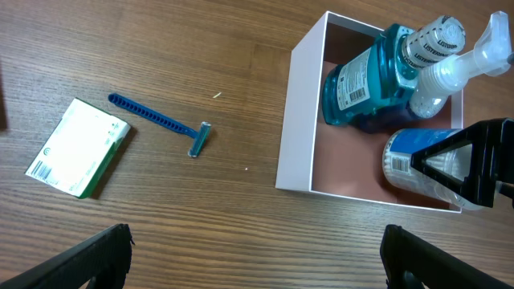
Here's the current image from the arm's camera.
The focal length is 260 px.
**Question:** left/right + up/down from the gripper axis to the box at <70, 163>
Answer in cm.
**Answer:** 18.1 cm left, then 5.5 cm down

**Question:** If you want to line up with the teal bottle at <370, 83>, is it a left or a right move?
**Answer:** Right

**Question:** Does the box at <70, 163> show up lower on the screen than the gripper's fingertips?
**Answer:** No

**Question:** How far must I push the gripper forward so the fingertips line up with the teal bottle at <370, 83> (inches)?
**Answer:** 7.5 in

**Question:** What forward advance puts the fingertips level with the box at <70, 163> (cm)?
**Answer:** 14.7 cm

